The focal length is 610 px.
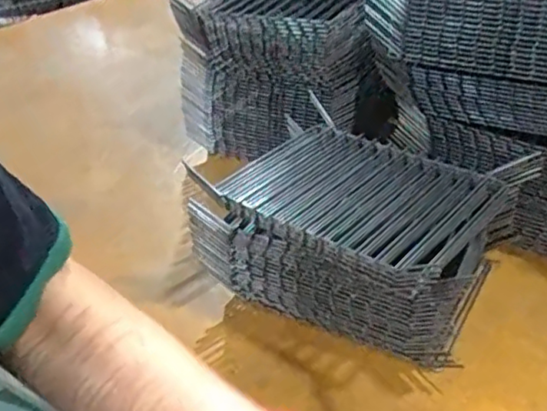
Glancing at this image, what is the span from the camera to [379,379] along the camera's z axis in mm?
590

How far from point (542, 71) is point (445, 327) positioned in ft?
0.981

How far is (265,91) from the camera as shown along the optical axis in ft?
3.005

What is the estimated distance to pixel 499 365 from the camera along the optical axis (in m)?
0.596

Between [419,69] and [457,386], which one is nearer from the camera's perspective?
[457,386]

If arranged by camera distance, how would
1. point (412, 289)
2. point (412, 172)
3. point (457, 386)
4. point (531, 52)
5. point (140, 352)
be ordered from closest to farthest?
point (140, 352) → point (412, 289) → point (457, 386) → point (531, 52) → point (412, 172)

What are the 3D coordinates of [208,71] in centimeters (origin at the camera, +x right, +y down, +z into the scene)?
(-10.2, -21.1, 96.4)

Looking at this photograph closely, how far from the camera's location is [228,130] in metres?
0.970

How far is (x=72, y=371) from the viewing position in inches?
12.59

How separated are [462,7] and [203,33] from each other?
42.7cm

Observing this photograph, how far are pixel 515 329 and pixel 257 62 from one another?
52.2 centimetres

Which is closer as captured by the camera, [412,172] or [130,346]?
[130,346]

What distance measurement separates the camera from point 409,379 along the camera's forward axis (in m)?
0.584

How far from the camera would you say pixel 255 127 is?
3.092ft

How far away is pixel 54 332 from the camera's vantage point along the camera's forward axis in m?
0.327

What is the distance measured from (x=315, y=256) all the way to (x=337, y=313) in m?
0.074

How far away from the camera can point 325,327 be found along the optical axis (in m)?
0.637

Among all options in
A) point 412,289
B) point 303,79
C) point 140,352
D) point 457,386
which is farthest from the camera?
point 303,79

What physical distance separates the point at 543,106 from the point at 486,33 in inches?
4.12

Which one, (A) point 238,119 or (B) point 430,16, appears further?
(A) point 238,119

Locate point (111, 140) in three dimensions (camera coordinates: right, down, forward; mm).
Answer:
(-294, -118, 1117)

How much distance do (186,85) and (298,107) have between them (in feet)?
0.668

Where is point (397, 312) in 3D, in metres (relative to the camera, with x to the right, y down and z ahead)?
(0.115, 0.099, 0.559)
